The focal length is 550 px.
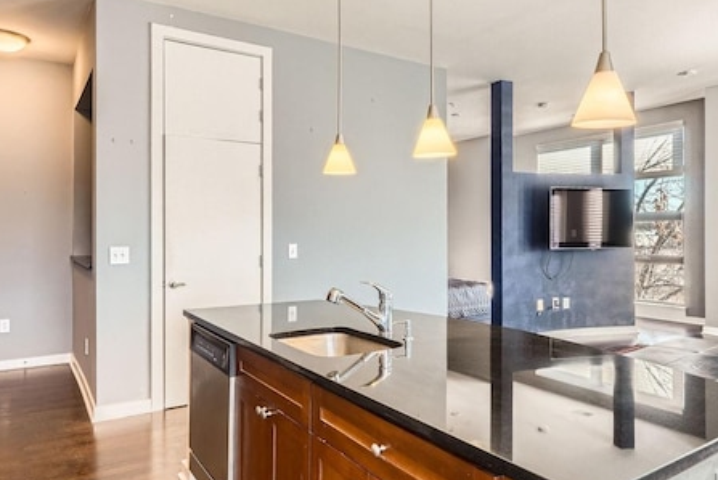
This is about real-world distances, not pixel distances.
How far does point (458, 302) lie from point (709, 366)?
3.34 metres

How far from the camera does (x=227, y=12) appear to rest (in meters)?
4.19

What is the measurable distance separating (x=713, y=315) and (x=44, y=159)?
296 inches

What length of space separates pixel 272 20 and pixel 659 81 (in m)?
4.46

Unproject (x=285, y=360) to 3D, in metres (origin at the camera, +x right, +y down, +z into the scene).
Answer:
(-0.23, 0.37, 1.69)

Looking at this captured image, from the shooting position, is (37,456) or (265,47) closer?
(37,456)

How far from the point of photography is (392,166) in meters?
5.17

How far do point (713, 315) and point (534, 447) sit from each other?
677cm

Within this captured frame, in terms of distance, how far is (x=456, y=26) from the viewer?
4507 millimetres

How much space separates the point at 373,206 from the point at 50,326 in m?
3.29

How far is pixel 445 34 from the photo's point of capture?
4.68 meters

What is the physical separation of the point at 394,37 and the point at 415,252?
196cm

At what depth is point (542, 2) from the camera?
406cm

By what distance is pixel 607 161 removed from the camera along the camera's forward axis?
7.76 meters

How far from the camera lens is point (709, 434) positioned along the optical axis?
1037mm

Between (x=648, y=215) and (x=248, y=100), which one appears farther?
(x=648, y=215)

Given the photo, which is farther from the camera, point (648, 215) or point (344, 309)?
point (648, 215)

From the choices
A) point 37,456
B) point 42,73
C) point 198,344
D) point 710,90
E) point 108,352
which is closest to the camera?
point 198,344

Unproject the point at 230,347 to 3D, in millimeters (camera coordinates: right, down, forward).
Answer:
(-506, 426, 2175)

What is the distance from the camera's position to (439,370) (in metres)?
1.57

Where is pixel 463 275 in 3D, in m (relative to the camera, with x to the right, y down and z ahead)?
(1.86, 0.63, 9.71)

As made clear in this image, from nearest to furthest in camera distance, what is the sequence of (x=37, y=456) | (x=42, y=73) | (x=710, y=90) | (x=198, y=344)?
(x=198, y=344) < (x=37, y=456) < (x=42, y=73) < (x=710, y=90)

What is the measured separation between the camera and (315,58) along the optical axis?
473cm
